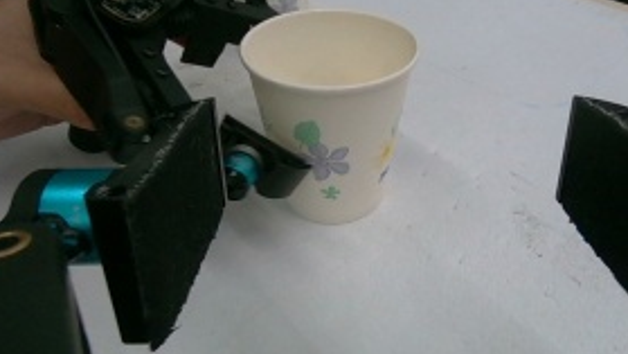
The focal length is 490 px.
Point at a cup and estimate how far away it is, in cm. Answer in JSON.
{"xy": [327, 59], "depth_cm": 23.2}
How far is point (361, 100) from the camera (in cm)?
18.1
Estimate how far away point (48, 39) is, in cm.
18.1
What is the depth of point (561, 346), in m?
0.185
